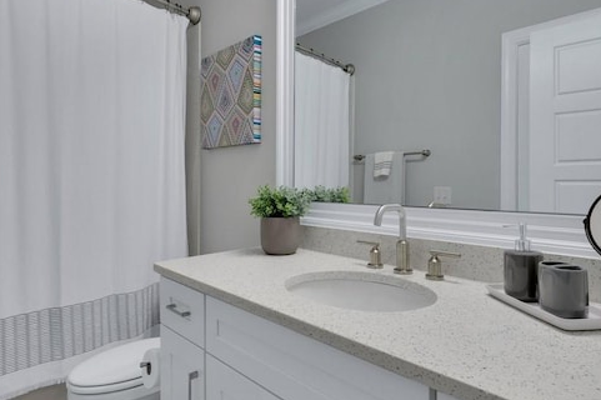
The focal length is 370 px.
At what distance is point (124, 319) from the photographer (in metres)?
1.74

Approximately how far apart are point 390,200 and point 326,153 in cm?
36

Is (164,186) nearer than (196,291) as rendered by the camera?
No

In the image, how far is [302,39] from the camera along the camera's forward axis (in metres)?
1.47

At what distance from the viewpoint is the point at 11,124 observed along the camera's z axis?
1.46 metres

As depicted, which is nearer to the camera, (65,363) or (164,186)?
(65,363)

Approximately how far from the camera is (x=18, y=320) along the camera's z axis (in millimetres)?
1470

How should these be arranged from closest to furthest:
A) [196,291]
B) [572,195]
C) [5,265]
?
[572,195]
[196,291]
[5,265]

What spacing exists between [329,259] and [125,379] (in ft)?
2.82

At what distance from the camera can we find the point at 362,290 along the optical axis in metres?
1.09

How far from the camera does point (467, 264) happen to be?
100cm

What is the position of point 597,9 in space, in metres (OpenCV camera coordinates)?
(0.68, -0.44, 0.82)

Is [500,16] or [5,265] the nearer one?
[500,16]

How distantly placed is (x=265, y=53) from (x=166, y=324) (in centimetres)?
115

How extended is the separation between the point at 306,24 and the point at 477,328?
4.12 ft

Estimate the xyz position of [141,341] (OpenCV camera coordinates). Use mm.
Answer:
(-688, 614, 1612)

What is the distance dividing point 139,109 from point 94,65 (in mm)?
260

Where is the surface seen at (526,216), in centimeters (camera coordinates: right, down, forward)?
(58, 4, 93)

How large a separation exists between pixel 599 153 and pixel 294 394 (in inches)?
33.6

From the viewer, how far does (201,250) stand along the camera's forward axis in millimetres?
2009

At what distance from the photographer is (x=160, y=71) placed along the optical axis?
1.88 metres

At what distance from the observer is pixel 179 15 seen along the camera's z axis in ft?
6.42

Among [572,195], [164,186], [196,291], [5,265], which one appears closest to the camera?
[572,195]
